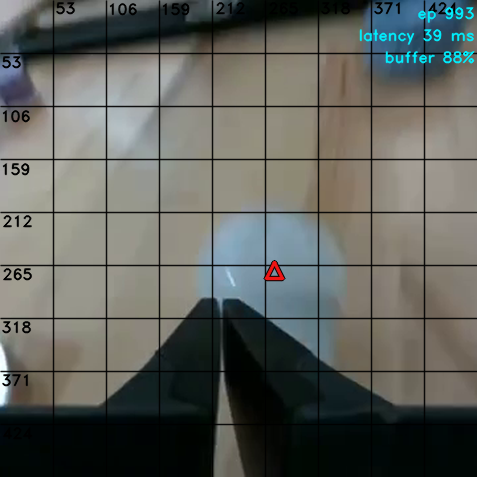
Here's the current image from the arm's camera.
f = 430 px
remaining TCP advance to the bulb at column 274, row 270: 4.5 centimetres
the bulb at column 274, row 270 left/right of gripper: right
